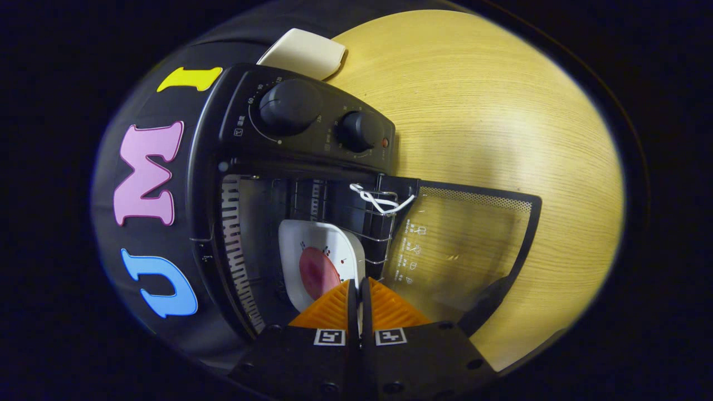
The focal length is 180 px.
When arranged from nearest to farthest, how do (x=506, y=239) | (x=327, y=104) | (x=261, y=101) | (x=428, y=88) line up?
(x=261, y=101), (x=327, y=104), (x=506, y=239), (x=428, y=88)

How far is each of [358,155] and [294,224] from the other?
0.122m

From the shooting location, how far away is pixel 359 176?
0.515 ft

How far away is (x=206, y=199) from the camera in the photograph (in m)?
0.068

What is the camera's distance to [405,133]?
0.663ft

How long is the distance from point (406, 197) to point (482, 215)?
0.081m

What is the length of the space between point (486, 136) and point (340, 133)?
145 mm

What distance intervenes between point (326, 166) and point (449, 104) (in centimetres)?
16.5

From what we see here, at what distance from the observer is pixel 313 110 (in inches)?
3.53

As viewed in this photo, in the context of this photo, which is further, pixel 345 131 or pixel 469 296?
pixel 469 296

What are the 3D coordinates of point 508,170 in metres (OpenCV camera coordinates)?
(0.141, -0.042, 0.130)

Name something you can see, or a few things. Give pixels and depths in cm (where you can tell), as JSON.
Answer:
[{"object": "oven", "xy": [267, 167], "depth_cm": 9.5}, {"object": "plate", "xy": [320, 245]}, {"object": "bench", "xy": [501, 111]}, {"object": "food", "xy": [317, 273]}]

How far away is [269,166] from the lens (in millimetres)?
96

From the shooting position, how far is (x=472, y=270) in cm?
15.6

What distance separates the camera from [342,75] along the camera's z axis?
26.6cm

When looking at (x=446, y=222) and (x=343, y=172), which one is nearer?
(x=343, y=172)

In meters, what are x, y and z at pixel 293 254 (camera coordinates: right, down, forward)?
(-0.088, 0.069, 0.216)

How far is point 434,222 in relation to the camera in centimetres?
18.5
